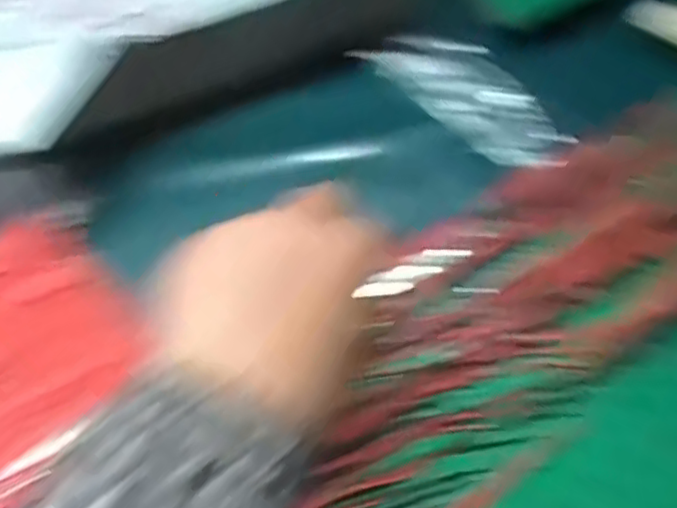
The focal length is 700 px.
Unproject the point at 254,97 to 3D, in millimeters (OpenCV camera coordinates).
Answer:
(-56, -103, 466)

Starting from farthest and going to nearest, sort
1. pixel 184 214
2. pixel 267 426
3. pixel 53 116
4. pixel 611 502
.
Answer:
pixel 184 214, pixel 53 116, pixel 611 502, pixel 267 426

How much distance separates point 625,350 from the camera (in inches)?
14.30

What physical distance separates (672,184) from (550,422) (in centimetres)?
16.1

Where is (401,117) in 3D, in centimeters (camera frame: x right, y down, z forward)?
(4.0, -8.6, 44.6)

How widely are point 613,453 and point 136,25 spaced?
337mm

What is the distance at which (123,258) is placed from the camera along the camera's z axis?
0.433 metres

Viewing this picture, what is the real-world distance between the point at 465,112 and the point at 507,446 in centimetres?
20.9

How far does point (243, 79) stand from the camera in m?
0.463

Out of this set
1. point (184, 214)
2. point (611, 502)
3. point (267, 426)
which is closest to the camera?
point (267, 426)

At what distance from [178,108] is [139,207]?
0.080 metres

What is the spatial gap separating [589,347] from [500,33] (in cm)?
22.5

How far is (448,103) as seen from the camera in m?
0.446

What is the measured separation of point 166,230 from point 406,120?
0.165 meters

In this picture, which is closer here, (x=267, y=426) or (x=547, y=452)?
(x=267, y=426)

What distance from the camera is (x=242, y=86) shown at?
0.465 meters

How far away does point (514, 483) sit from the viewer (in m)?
0.337

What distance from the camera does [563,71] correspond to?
1.561ft

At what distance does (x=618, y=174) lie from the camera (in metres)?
0.407

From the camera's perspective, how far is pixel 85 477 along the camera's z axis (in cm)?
19.6

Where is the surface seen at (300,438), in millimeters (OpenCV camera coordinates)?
(-12, 57, 219)

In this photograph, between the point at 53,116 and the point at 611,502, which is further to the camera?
the point at 53,116
